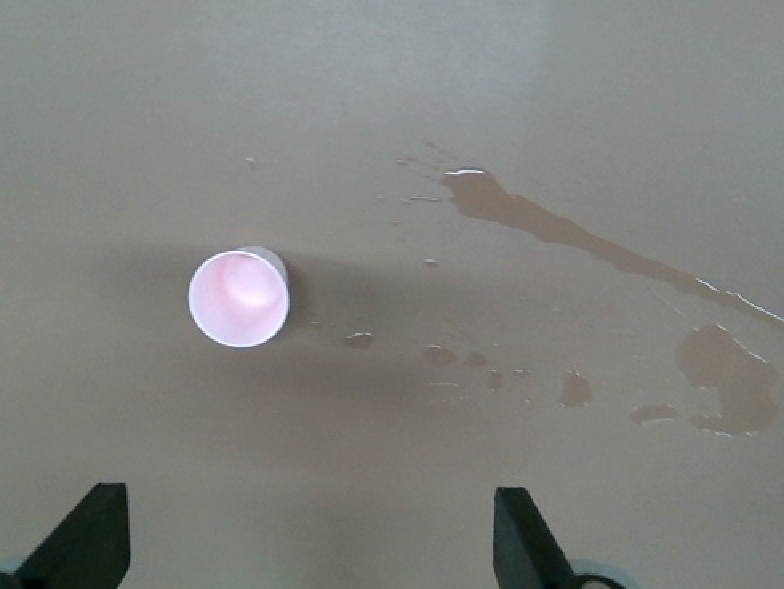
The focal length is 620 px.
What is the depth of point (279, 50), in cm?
51.8
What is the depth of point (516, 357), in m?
0.574
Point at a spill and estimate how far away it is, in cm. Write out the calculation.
Pixel: (712, 359)
Edges: (688, 380), (775, 380)
Size in pixels = 775 - 688 = 87 px
Real size: about 8.2 cm
Distance from the camera = focal length * real size / size in pixels = 620 * 8.2 / 87 = 58.4 cm
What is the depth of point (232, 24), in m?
0.513
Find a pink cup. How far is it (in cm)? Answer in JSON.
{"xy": [240, 287], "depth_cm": 55.2}
